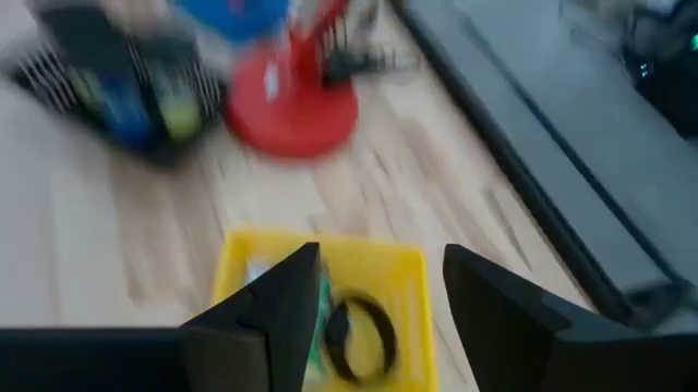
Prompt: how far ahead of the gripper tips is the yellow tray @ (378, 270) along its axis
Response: 17.0 cm

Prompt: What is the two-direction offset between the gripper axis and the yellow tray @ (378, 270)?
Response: right 1.4 cm, then down 11.1 cm

